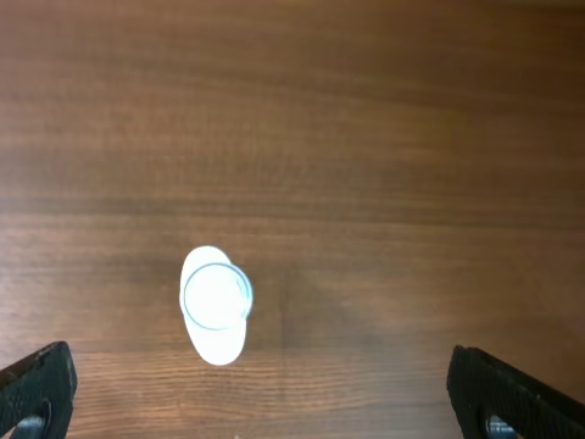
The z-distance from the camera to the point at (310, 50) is 36.9 cm.
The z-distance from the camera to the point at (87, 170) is 29.4 cm.
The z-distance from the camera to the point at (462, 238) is 35.3 cm.
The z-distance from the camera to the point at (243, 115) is 33.6 cm.
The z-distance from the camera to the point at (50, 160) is 28.9 cm.
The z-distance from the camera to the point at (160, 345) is 27.3 cm.
